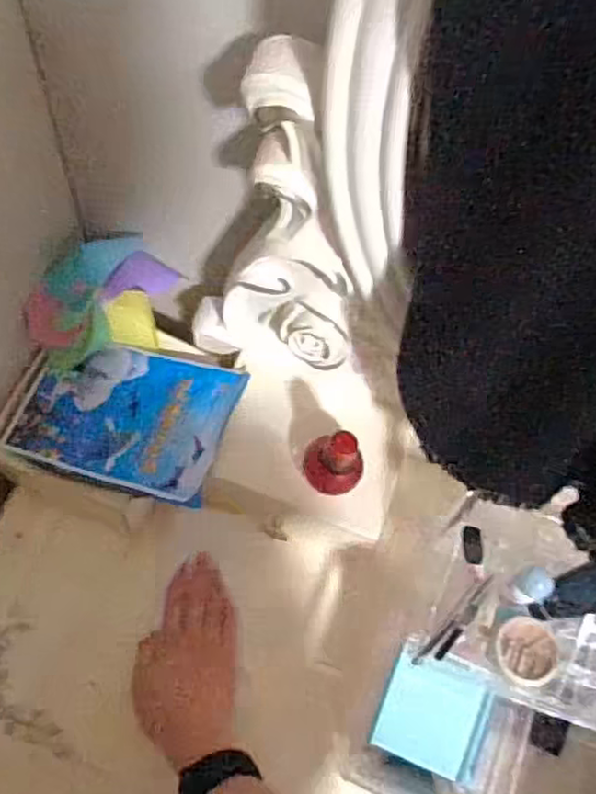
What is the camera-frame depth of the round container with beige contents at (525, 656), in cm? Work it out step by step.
Edges: (527, 617), (527, 687)
Actual span parallel to the image plane ≈ 5.3 cm
Apparent span = 687 - 617 = 70 px
Focal length ≈ 680 px
Depth = focal length × actual span / apparent span = 680 × 5.3 / 70 = 51.5 cm
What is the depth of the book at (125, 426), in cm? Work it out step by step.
Edges: (27, 387), (222, 441)
Actual span parallel to the image plane ≈ 18.9 cm
Apparent span = √((222 - 27)² + (441 - 387)²) = 202 px
Depth = focal length × actual span / apparent span = 680 × 18.9 / 202 = 63.6 cm
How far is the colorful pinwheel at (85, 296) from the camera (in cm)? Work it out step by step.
Edges: (31, 340), (144, 245)
Actual span parallel to the image plane ≈ 14.3 cm
Apparent span = √((144 - 31)² + (340 - 245)²) = 148 px
Depth = focal length × actual span / apparent span = 680 × 14.3 / 148 = 65.7 cm
